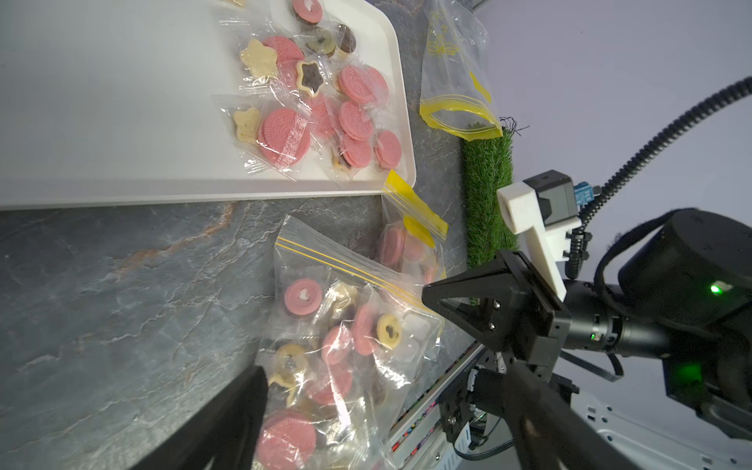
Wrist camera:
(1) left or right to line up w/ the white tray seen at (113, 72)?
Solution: Left
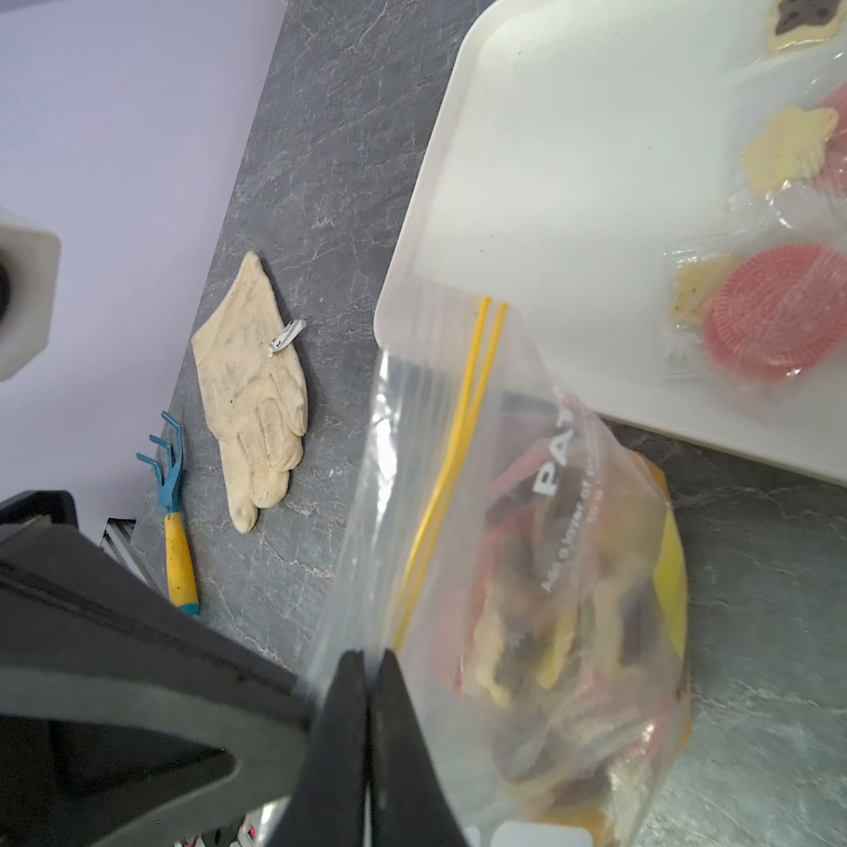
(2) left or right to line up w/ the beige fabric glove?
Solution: Left
